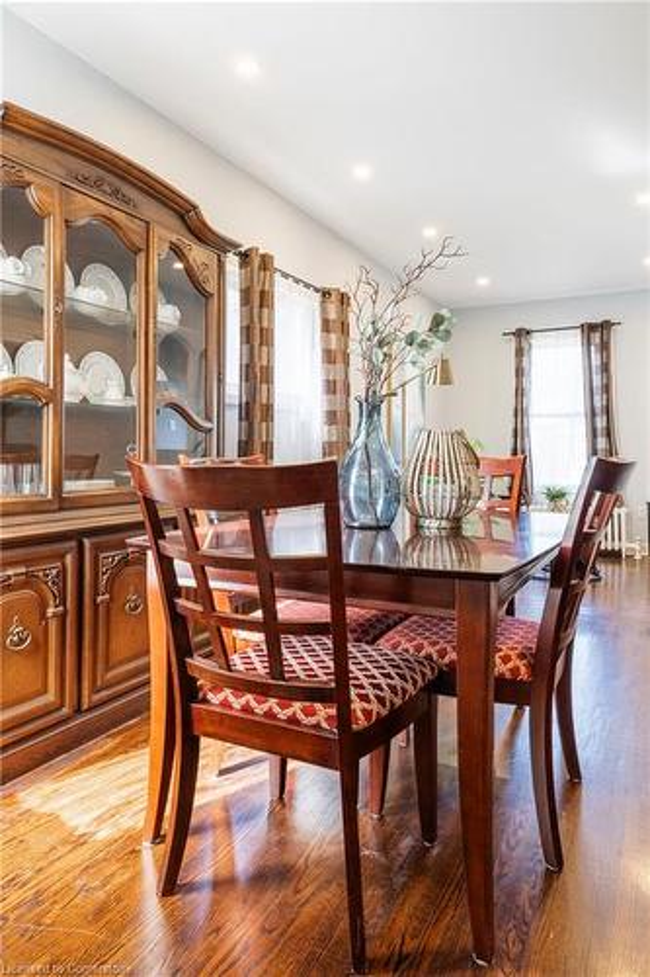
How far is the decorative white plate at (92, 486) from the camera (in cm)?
226.4
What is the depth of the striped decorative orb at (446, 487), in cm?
177.9
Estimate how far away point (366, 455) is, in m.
1.84
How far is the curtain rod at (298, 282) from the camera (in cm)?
428.9
